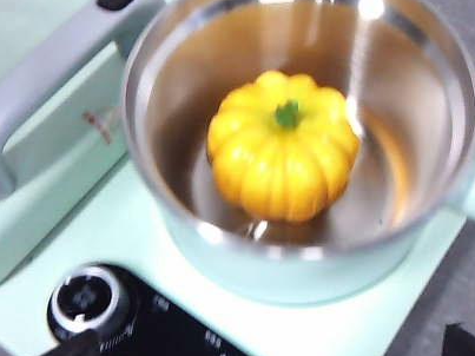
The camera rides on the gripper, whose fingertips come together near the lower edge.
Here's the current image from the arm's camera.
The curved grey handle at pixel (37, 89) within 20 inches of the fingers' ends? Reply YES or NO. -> YES
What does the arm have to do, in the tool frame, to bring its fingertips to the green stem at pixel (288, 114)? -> 0.3 inches right, then 1.0 inches up, then 6.2 inches forward
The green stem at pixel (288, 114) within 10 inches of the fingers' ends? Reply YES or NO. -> YES
